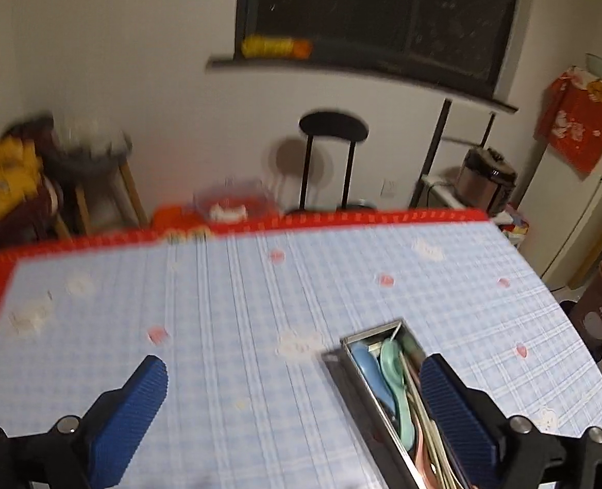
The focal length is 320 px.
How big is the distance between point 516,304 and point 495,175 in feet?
3.019

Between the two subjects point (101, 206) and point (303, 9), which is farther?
point (101, 206)

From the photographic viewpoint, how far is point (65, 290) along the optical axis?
0.404 meters

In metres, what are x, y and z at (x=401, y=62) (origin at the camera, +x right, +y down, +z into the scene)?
(0.459, -0.848, 1.240)

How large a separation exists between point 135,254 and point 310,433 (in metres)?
0.391

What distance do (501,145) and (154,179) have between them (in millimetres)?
1839

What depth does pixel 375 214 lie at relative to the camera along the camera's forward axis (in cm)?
64.9

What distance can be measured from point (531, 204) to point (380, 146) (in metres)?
1.124

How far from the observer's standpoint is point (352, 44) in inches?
45.16

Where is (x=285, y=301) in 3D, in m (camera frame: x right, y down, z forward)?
(-0.022, 0.081, 0.452)

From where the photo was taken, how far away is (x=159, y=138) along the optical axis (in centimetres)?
108.6

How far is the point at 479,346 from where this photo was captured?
1.378ft

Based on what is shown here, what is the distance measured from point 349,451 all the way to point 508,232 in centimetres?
174.4

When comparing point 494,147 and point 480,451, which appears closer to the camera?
point 480,451

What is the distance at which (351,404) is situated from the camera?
341 mm

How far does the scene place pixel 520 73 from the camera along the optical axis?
124.8 centimetres

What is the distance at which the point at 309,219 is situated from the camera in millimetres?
606

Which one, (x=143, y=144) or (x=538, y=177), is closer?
(x=143, y=144)

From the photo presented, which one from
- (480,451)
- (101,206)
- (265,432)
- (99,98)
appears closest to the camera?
(480,451)

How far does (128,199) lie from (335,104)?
0.940 m

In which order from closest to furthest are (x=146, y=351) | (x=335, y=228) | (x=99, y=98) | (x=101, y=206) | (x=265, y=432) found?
(x=265, y=432) < (x=146, y=351) < (x=335, y=228) < (x=99, y=98) < (x=101, y=206)

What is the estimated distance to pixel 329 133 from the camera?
109.7cm

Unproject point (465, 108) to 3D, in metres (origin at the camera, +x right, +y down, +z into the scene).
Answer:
(0.824, -0.700, 1.343)
